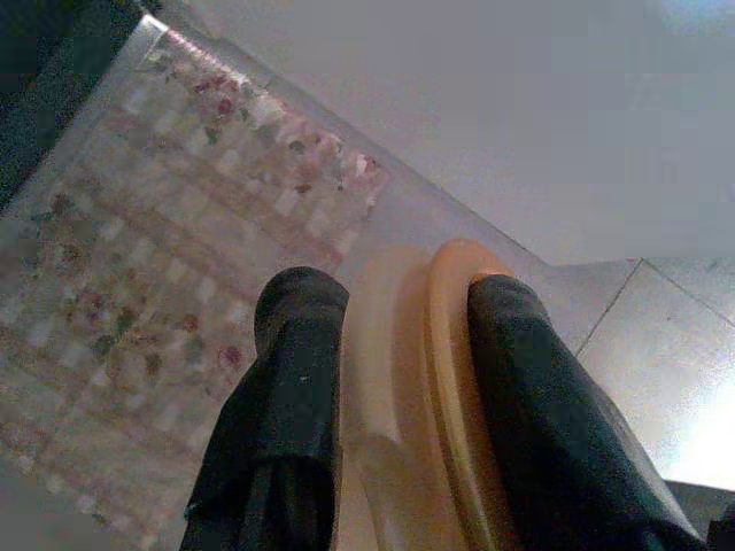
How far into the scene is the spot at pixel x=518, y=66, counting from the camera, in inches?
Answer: I'd estimate 11.7in.
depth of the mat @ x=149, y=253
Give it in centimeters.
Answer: Close to 66.8cm.
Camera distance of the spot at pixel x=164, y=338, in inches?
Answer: The camera is 26.3in from the spot at pixel x=164, y=338.
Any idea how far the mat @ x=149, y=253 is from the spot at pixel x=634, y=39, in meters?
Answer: approx 0.636m
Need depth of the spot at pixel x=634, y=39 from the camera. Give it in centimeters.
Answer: Close to 22.2cm.
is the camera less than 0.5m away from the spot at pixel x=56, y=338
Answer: No
